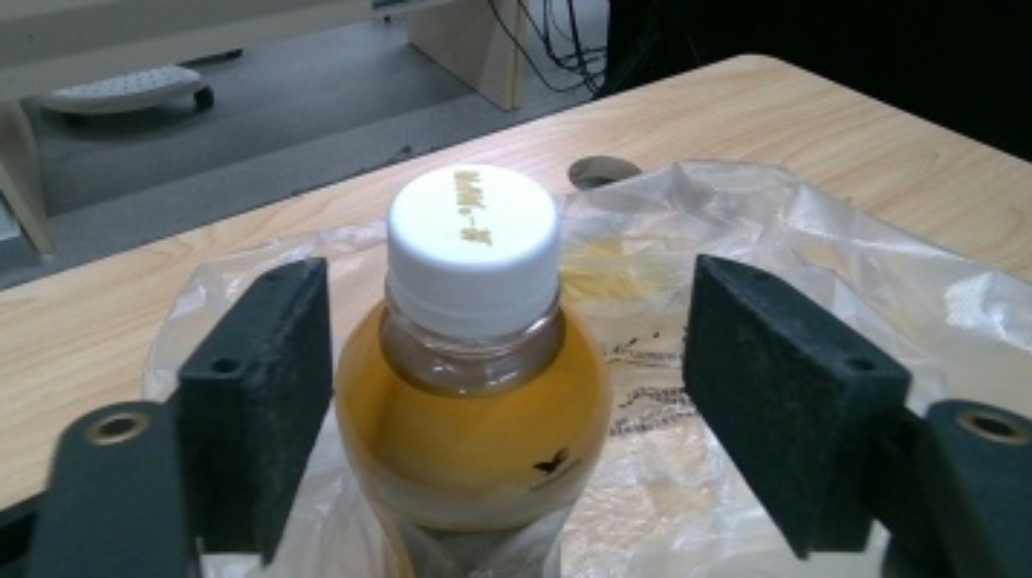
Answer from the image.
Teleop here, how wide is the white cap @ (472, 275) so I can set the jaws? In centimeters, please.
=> 2.7
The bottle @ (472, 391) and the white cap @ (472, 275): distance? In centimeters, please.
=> 2.5
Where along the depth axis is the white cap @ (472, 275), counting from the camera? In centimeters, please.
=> 9.8
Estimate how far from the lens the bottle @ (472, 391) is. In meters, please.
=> 0.112
